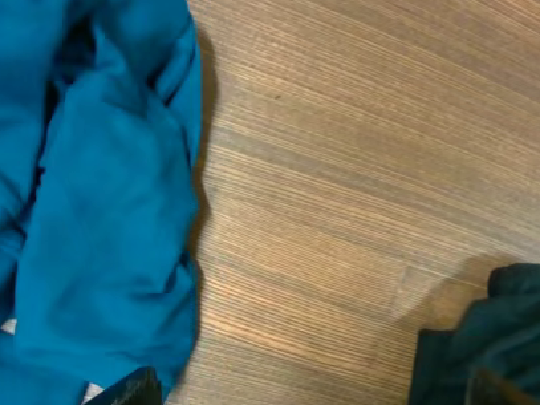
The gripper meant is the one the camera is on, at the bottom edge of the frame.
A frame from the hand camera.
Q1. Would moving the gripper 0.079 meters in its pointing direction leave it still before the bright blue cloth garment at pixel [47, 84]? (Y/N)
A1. Y

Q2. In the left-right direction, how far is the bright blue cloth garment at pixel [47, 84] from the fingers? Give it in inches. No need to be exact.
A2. About 6 inches to the left.

